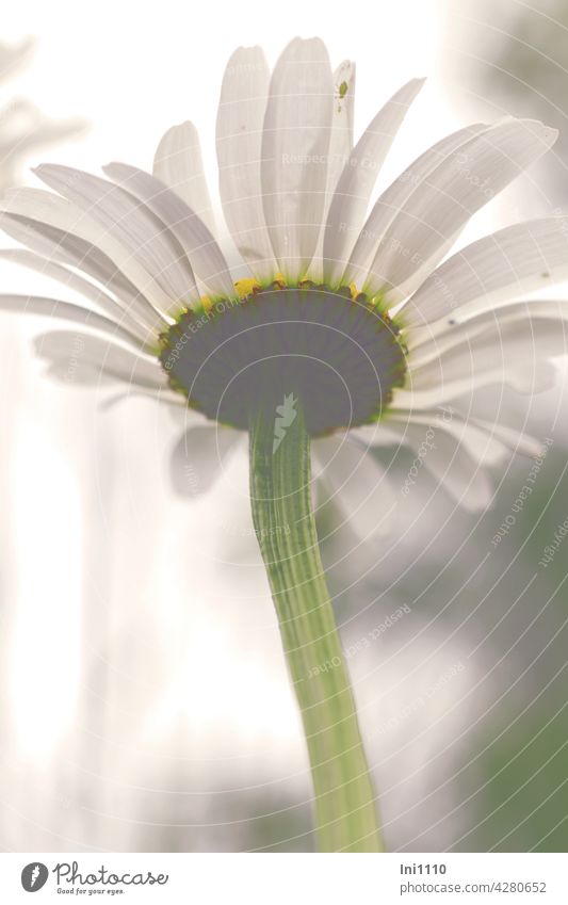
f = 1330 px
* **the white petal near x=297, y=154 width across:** 0.2 inches
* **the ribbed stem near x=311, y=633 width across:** 0.2 inches
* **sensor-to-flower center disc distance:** 4.4 inches
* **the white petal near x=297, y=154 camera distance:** 4.3 inches
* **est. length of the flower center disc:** 0.8 inches
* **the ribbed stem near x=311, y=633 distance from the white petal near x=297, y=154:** 1.6 inches
